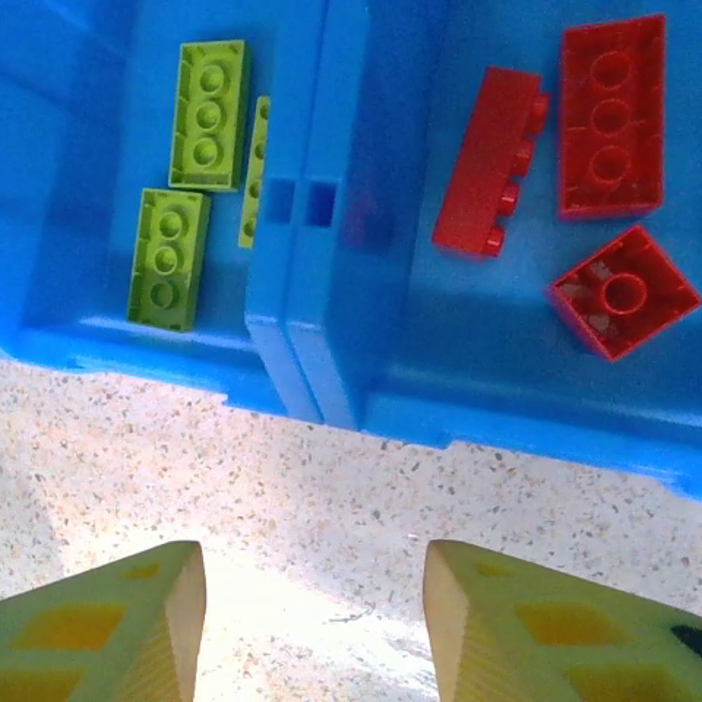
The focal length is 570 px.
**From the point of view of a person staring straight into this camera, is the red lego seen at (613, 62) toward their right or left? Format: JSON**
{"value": "left"}

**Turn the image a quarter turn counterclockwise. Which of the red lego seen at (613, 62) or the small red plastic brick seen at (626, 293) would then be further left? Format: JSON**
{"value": "the red lego"}

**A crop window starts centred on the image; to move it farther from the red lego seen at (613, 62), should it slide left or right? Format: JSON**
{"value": "left"}

